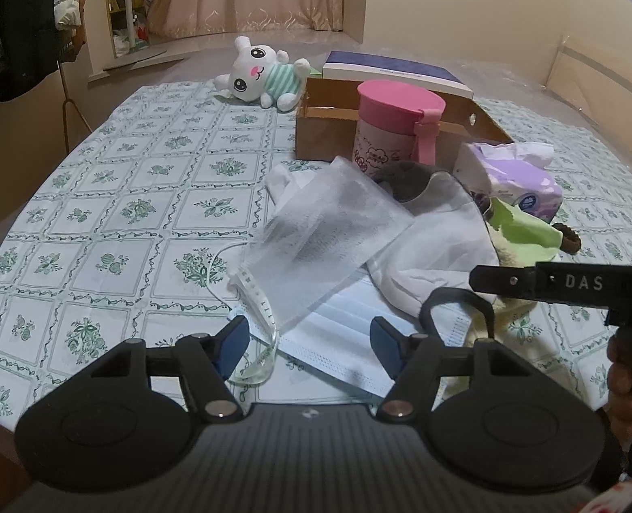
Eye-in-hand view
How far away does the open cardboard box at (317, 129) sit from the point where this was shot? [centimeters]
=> About 37.1 centimeters from the camera.
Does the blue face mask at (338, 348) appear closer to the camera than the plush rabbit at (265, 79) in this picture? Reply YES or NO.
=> YES
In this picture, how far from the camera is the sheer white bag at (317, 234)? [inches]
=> About 9.6 inches from the camera.
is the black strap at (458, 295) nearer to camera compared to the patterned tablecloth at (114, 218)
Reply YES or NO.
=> YES
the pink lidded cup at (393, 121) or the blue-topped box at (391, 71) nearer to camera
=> That would be the pink lidded cup.
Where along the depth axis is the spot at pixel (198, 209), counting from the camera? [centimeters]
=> 32.8 centimeters, roughly.
